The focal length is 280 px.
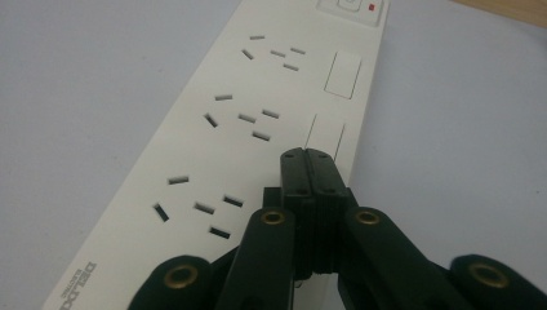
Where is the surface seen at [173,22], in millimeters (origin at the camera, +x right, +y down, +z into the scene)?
(-67, -89, 188)

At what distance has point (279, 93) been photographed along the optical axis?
0.14m

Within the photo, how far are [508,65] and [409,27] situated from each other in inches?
2.90

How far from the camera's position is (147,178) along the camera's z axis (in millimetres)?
111

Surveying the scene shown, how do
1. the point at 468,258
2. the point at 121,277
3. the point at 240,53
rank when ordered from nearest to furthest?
the point at 468,258
the point at 121,277
the point at 240,53

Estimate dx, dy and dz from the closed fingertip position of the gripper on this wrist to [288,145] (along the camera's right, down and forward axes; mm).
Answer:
(-2, -11, 11)

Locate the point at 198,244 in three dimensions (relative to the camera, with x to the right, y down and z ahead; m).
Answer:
(-0.027, 0.032, 0.101)

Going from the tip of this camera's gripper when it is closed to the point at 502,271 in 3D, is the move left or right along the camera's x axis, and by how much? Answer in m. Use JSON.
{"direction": "right", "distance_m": 0.036}

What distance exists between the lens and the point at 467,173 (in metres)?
0.15

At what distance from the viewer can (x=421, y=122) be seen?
16.7cm

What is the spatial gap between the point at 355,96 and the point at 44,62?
0.18 m

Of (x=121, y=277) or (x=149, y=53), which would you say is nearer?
(x=121, y=277)

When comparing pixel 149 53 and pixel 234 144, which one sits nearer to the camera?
pixel 234 144

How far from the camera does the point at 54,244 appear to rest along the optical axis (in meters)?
0.12

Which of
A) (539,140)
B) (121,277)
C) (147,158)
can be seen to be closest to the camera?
(121,277)

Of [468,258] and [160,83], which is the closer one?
[468,258]

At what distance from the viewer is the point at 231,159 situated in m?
0.12

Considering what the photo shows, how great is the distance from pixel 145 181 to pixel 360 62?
0.398 ft

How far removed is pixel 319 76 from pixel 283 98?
0.080 ft

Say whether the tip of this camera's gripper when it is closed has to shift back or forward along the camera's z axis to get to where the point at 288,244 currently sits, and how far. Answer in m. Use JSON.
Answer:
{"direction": "back", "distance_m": 0.051}

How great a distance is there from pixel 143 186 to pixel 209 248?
0.04 metres

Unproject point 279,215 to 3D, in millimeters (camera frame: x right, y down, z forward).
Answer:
(2, 16, 72)

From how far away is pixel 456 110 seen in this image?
174 mm

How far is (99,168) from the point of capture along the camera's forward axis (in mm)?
136

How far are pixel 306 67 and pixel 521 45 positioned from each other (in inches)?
7.31

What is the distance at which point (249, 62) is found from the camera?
14.4 centimetres

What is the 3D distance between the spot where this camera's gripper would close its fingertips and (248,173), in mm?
19
